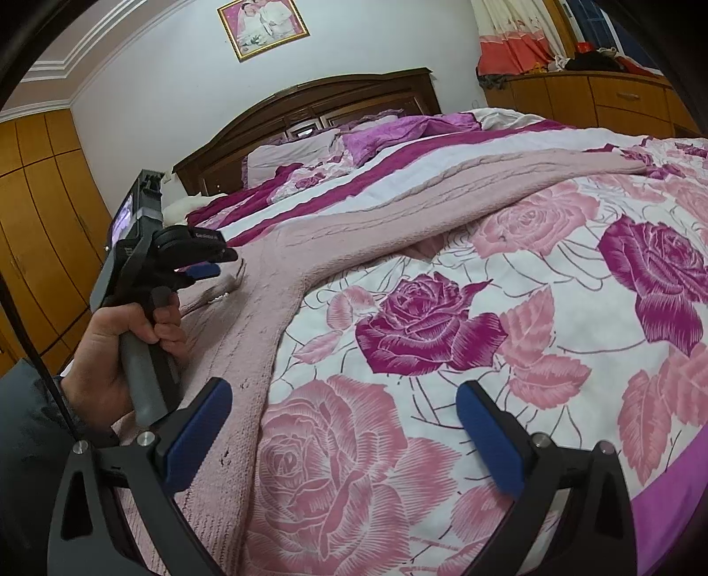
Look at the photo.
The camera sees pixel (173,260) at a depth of 0.20 m.
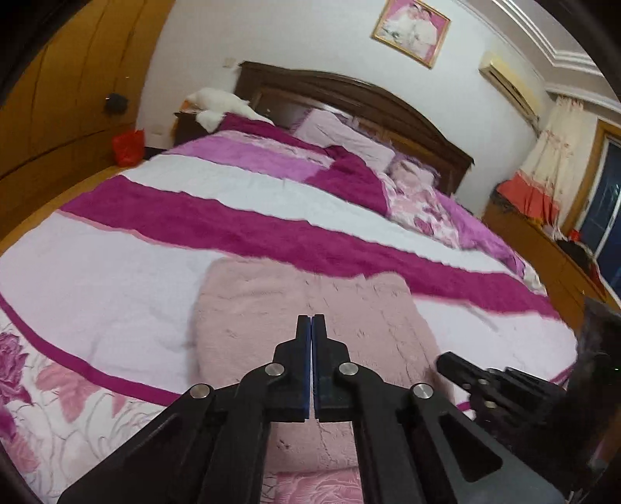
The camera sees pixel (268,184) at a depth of 0.62 m.
